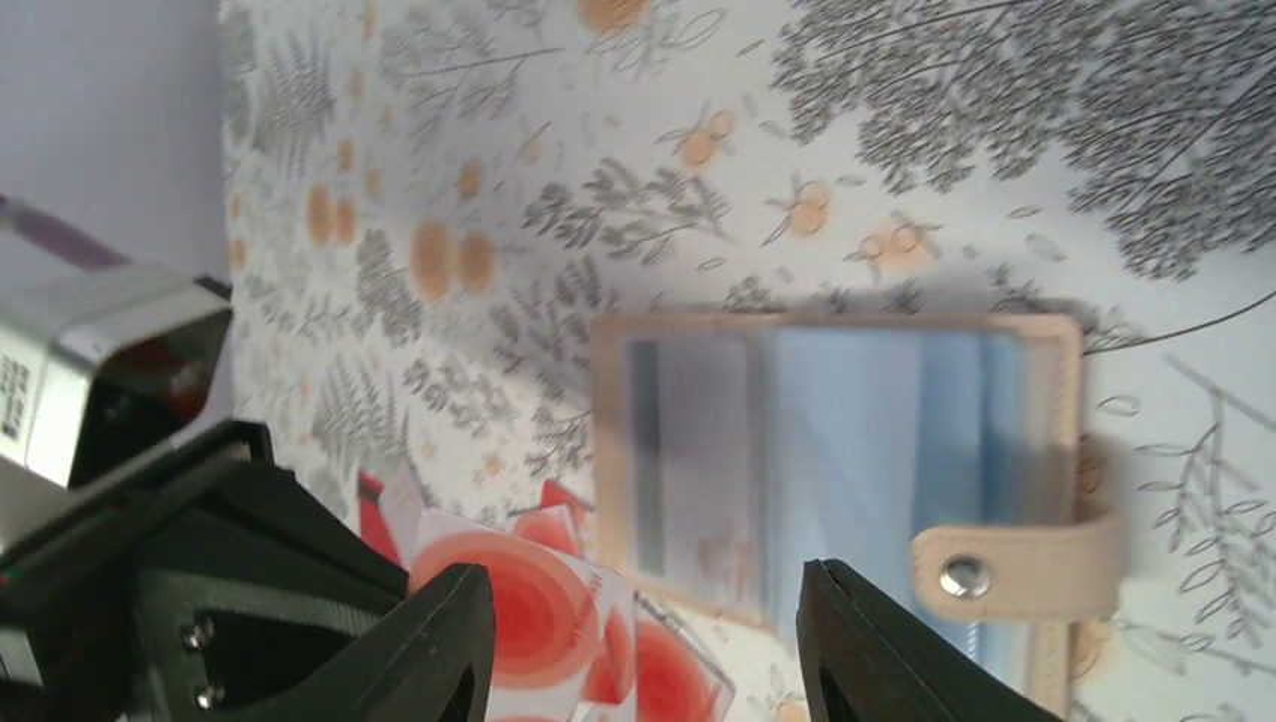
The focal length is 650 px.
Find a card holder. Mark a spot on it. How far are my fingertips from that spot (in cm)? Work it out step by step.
Where the fingertips would meet: pixel (653, 596), depth ≈ 9.5 cm
Card holder: pixel (856, 439), depth ≈ 18.3 cm
Forward = object depth − fingertip depth = 18.3 − 9.5 = 8.8 cm
Right of the fingertips ≈ 5.9 cm
Down from the fingertips ≈ -1.3 cm
Straight-line distance = √(forward² + right² + down²) = √(8.8² + 5.9² + (-1.3)²) = 10.7 cm
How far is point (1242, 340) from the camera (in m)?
0.13
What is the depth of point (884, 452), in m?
0.18
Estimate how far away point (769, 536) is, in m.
0.20
